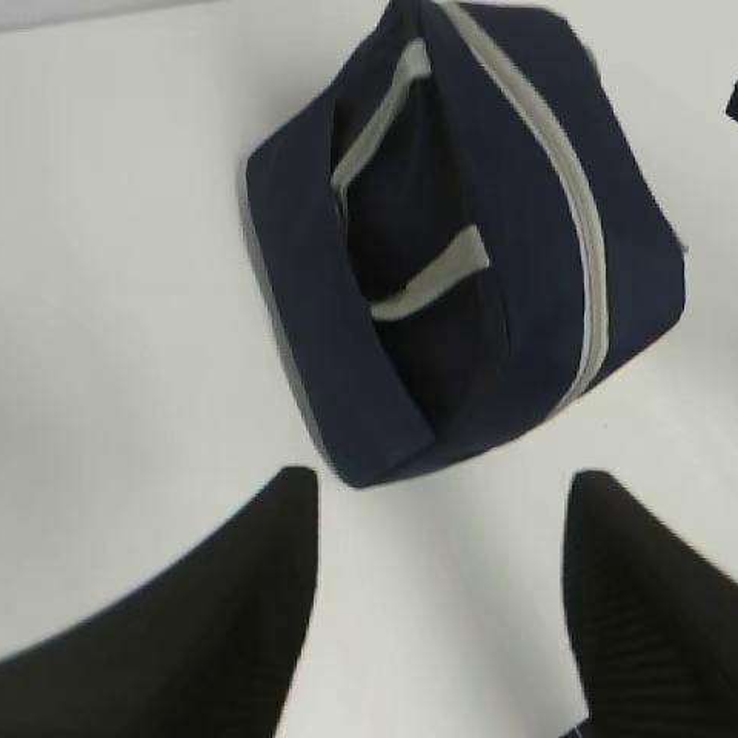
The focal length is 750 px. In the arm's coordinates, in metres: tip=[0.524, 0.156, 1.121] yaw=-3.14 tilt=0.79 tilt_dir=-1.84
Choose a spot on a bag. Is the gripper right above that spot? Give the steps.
Bag: pixel (466, 231)
Spot straight below the gripper: (278, 618)
Gap right in the image ≈ 0.052 m
Gap up in the image ≈ 0.154 m
Image right, in the arm's axes = (cos(yaw), sin(yaw)) = (cos(-3.14), sin(-3.14)) = (-1.000, -0.002)
Image up, in the arm's axes = (-sin(yaw), cos(yaw)) = (0.002, -1.000)
Move = gap right * image right + gap up * image up = 0.052 * (-1.000, -0.002) + 0.154 * (0.002, -1.000) = (-0.052, -0.154) m
Goal = tip + move = (0.524, 0.156) + (-0.052, -0.154) = (0.472, 0.002) m
Length of the move = sqrt((-0.052)^2 + (-0.154)^2) = 0.163 m
Lined up (within 0.02 m)? 0.163 >= 0.02, so no
